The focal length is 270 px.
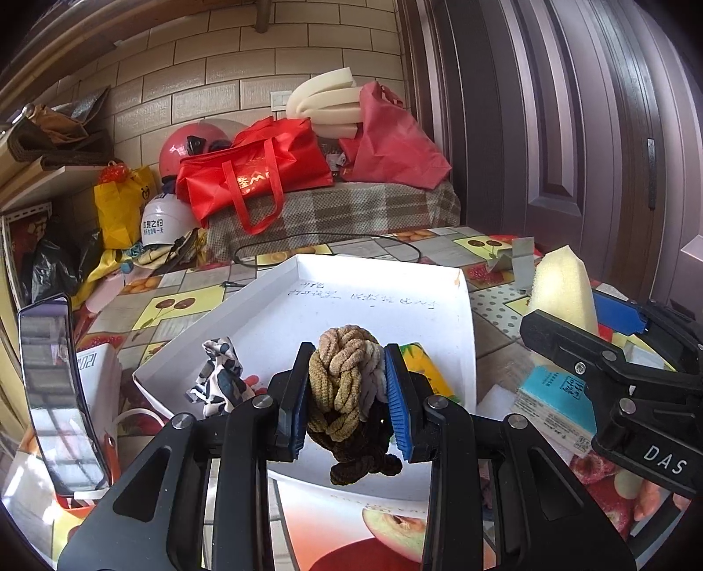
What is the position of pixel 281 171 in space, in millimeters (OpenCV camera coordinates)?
(-159, -281, 596)

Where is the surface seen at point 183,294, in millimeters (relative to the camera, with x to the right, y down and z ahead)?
(-294, 13, 420)

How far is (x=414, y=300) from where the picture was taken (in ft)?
1.147

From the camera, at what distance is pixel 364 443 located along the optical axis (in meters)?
0.091

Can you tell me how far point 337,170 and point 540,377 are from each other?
0.826m

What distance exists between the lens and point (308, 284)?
401 millimetres

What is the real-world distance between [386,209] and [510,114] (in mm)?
577

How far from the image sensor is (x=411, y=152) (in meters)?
0.662

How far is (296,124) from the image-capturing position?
619mm

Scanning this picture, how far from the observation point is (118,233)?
591 mm

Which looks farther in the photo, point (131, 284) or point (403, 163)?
point (403, 163)

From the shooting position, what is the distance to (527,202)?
28.01 inches

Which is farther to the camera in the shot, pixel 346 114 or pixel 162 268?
pixel 346 114

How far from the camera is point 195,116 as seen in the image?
737mm

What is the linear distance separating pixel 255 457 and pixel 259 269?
0.480 metres

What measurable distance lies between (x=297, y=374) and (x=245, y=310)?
0.242 metres

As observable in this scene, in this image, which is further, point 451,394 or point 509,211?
point 509,211

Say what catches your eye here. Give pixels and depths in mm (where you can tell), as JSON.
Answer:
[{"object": "white tray", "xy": [465, 316]}, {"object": "yellow pack", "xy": [429, 373]}, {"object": "black-and-white patterned scrunchie", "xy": [218, 378], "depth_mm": 154}]
